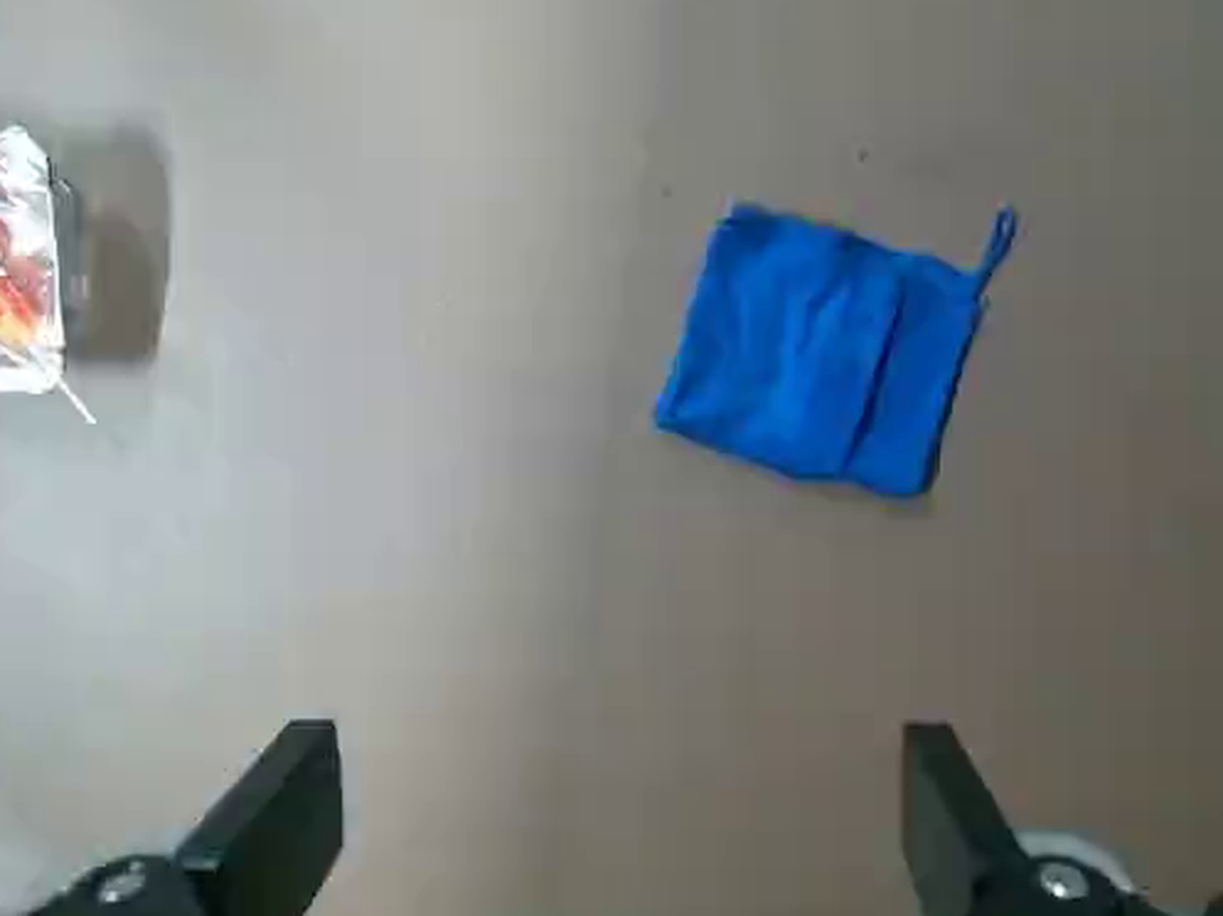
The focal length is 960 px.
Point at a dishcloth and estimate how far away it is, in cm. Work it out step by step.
Pixel: (825, 345)
Opposite edges: (698, 276), (962, 364)
Size in pixels = sqrt((962 - 698)**2 + (364 - 276)**2) = 278 px
Real size ~ 17.1 cm
Depth = focal length * real size / size in pixels = 960 * 17.1 / 278 = 59.1 cm
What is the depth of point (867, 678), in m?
0.61
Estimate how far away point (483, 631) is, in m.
0.62
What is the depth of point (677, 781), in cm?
62.5
